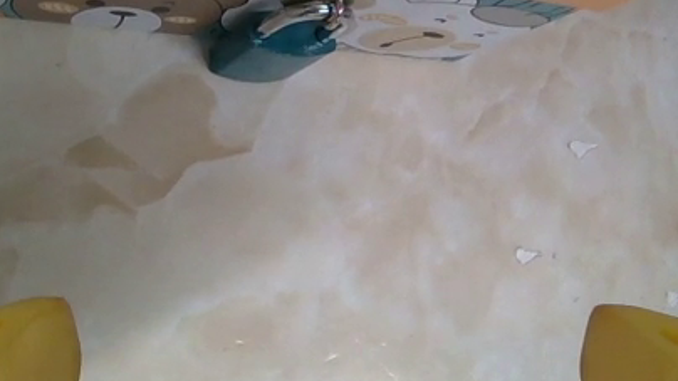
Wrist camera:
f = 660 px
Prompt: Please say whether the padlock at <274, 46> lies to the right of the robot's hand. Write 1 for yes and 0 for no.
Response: 0

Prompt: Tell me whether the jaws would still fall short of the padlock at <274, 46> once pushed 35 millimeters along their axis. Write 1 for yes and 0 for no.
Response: 1

